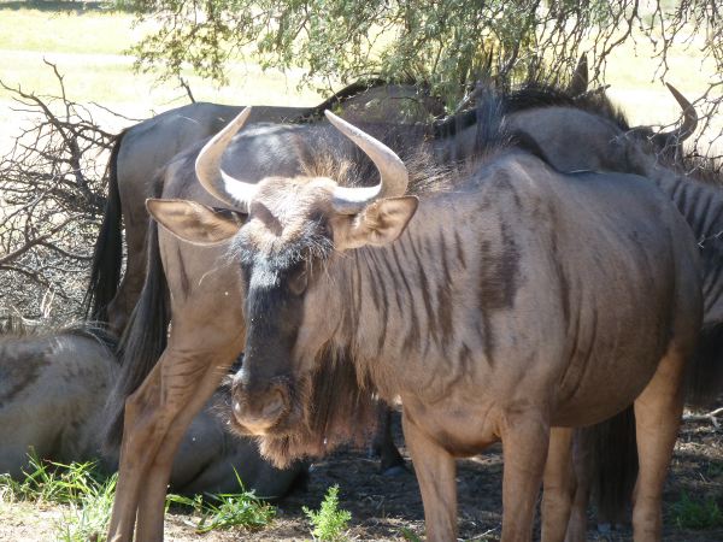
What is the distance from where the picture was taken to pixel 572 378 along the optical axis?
8.51 meters

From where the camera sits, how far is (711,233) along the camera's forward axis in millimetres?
11695

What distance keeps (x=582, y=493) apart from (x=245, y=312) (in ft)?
12.1

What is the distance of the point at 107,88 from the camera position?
1746 inches

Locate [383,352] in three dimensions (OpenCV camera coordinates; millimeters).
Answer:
(75, 275, 7957)

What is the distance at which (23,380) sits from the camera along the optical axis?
11867mm

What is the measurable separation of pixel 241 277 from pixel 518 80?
581cm

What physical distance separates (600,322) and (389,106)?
16.3 feet

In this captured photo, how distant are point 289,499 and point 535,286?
4.36 metres

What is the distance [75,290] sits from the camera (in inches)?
632

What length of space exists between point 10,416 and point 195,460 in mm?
937

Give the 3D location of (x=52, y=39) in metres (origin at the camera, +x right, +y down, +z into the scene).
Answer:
(-8.48, -6.36, 64.62)

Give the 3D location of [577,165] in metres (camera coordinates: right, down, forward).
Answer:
(1.04, -0.51, 11.35)

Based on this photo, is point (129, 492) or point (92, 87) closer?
point (129, 492)

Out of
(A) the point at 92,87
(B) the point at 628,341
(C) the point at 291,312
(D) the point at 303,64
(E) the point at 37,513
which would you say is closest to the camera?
(C) the point at 291,312

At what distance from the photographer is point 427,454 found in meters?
8.28

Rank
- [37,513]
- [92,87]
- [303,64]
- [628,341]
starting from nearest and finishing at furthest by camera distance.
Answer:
[628,341] → [37,513] → [303,64] → [92,87]

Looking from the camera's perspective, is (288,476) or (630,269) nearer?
(630,269)

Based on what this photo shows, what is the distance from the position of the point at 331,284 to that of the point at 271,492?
14.4 feet

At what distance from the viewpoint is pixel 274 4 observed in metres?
12.6

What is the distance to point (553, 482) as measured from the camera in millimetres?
9828

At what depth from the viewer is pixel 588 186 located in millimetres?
9203

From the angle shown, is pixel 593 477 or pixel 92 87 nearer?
pixel 593 477
